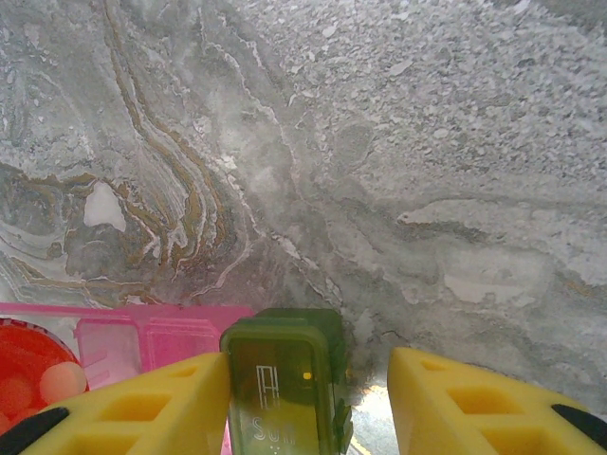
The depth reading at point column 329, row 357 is 3.4 inches.
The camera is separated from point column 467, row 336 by 3.8 inches.
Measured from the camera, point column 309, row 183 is 4.3 inches away.
